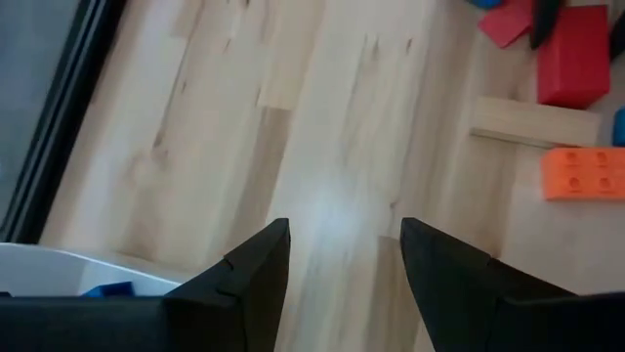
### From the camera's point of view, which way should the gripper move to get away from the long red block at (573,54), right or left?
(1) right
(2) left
2

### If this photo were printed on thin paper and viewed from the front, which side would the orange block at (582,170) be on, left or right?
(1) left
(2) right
2

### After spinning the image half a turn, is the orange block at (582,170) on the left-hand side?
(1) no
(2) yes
2

